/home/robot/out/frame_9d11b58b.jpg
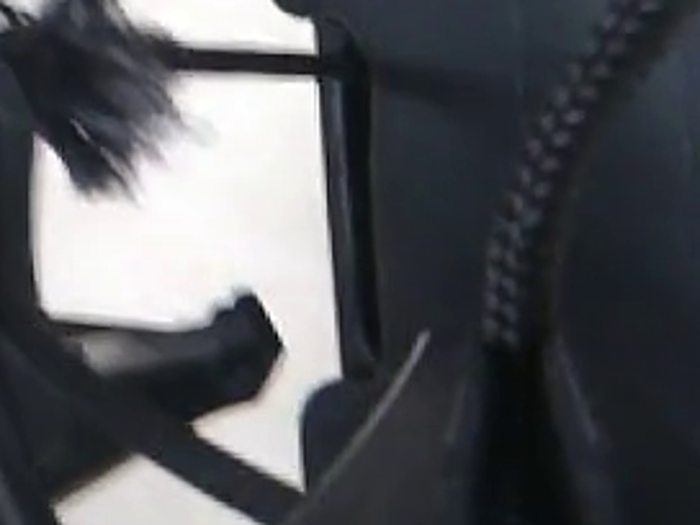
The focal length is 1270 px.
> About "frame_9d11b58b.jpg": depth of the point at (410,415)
10.3 cm
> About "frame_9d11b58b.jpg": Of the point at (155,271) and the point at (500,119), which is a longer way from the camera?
the point at (155,271)
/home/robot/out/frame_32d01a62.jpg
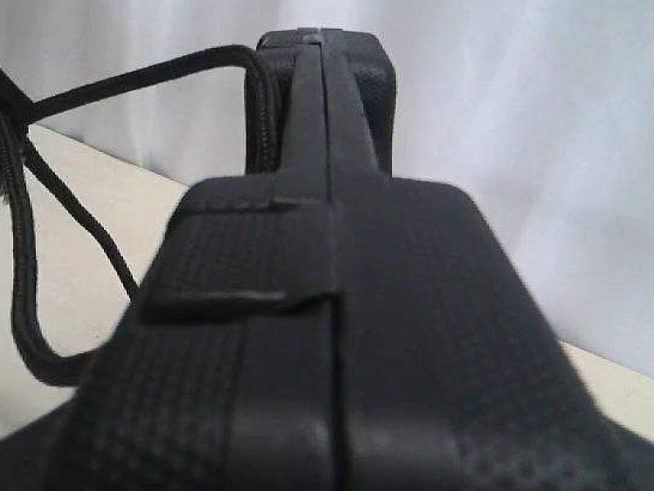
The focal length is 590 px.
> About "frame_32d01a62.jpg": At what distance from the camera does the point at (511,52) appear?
46.0 cm
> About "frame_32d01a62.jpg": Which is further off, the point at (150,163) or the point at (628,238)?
the point at (150,163)
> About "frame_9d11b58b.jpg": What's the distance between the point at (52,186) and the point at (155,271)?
9.4 cm
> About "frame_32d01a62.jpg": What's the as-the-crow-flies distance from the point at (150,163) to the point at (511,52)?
37.7 cm
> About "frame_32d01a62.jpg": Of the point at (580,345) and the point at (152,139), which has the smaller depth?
the point at (580,345)
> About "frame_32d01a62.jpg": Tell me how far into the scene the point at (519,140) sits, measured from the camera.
48.2 cm
